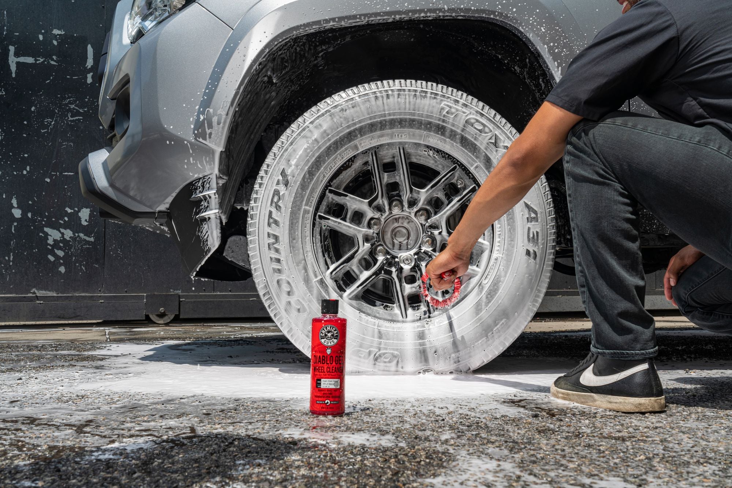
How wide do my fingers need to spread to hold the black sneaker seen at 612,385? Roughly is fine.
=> Approx. 0.1 meters
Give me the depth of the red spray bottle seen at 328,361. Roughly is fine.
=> Approx. 1.7 meters
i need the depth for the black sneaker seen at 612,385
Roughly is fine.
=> Approx. 1.8 meters
